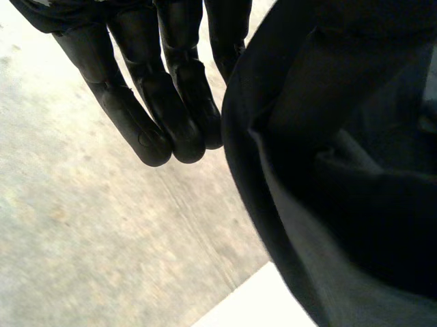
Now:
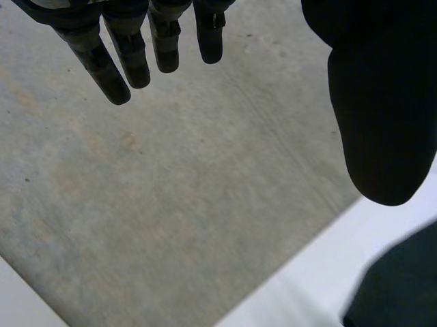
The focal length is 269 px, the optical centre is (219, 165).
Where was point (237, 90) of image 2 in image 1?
[161, 180]
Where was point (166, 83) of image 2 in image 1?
[101, 168]
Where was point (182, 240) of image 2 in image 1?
[91, 308]
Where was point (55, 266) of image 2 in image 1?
out of view
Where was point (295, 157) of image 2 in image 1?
[202, 239]
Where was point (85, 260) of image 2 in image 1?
out of view
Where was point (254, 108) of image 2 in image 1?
[172, 196]
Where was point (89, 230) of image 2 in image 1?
out of view
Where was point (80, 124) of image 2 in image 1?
[14, 194]
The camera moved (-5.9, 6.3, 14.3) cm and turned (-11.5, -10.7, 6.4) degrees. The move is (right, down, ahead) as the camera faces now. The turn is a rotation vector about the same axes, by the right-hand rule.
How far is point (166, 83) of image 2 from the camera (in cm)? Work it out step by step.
In image 1: (101, 168)
Lens distortion: small
Corrected for the turn = (101, 168) rotated by (11.5, 10.7, -6.4) degrees = (154, 125)
Shift in y = 125 - 83 = 42 px
Pixels from centre = 125 - 165 = -40 px
Depth = (focal length × move down - pixels from centre × move ahead) / shift = (269 × 6.3 - (-40) × 14.3) / 42 = (1694.7 - (-572)) / 42 = 2266.7 / 42 = 54.0 cm
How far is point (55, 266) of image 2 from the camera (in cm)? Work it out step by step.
In image 1: out of view, so can't triangulate
Estimated depth ≈ 51.9 cm
